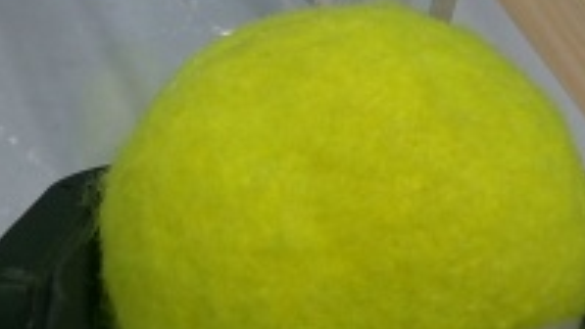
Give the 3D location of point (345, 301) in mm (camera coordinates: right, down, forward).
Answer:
(6, 14, 67)

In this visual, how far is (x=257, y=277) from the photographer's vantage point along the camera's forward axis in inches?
2.70

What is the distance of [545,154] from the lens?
7.7cm

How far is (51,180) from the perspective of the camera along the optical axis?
0.307m

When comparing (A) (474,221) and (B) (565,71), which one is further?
(B) (565,71)

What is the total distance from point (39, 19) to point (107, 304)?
306 millimetres

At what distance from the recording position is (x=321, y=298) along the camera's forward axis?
0.222ft

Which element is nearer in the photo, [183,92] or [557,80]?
[183,92]

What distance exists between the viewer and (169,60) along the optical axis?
351mm

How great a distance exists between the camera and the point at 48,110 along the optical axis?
32.4cm

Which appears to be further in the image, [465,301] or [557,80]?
[557,80]

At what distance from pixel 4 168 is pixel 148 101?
0.259ft

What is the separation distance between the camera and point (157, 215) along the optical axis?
0.248 feet

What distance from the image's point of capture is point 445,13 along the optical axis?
10.92 inches

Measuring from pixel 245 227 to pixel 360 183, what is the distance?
0.013 meters

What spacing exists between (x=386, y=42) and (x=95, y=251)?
46 mm

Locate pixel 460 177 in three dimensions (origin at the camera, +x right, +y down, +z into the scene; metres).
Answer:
(0.018, 0.001, 0.071)

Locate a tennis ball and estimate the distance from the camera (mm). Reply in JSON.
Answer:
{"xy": [351, 259], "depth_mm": 68}
